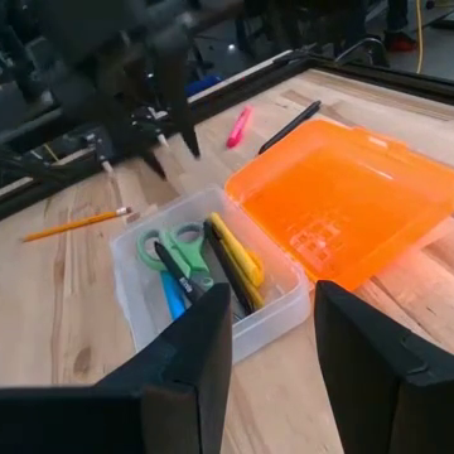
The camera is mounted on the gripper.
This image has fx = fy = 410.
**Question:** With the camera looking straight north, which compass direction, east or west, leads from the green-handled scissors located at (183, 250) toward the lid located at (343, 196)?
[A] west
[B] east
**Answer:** B

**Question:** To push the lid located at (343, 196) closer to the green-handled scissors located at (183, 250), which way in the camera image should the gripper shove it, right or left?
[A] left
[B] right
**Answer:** A

